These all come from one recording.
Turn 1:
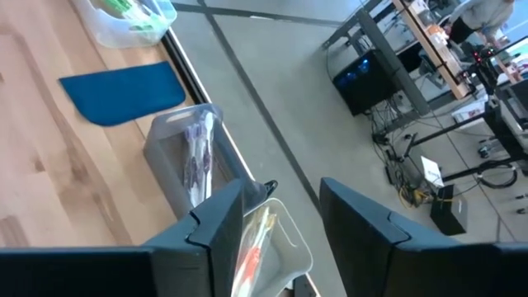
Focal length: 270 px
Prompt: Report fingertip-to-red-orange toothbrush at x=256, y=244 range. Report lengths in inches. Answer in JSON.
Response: {"answer_in": 14.1}

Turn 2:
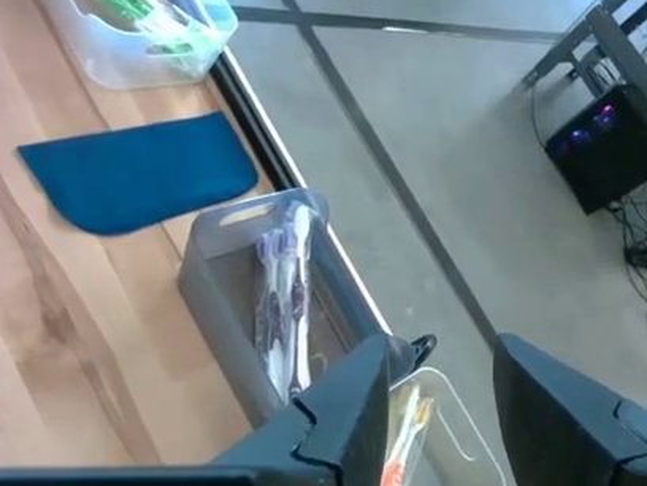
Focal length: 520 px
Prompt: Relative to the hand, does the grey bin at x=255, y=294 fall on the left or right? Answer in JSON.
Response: {"answer": "left"}

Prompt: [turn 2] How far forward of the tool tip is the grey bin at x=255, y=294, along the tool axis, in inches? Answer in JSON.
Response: {"answer_in": 13.6}

